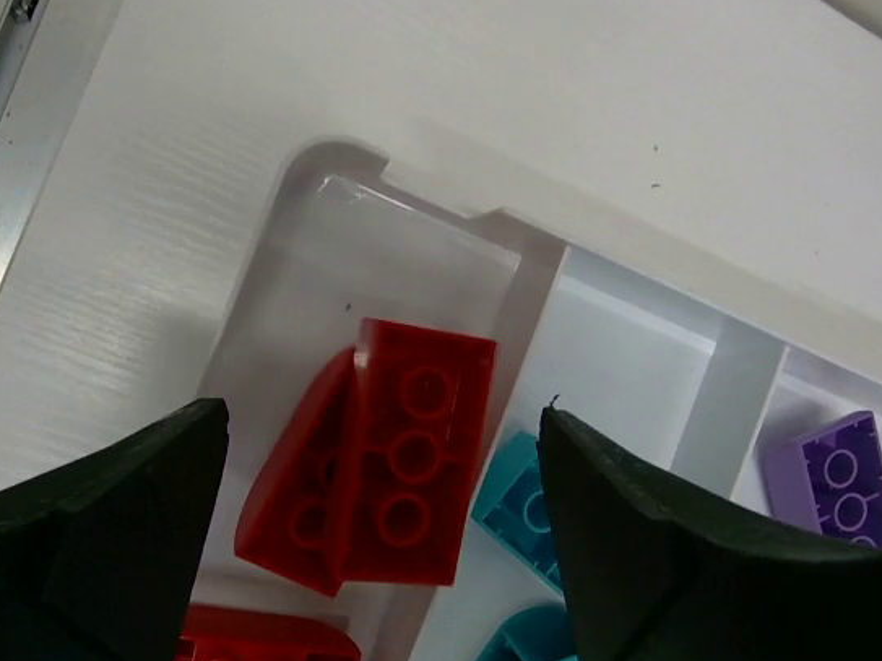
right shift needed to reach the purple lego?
Yes
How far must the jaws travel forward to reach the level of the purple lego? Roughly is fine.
Close to 0.02 meters.
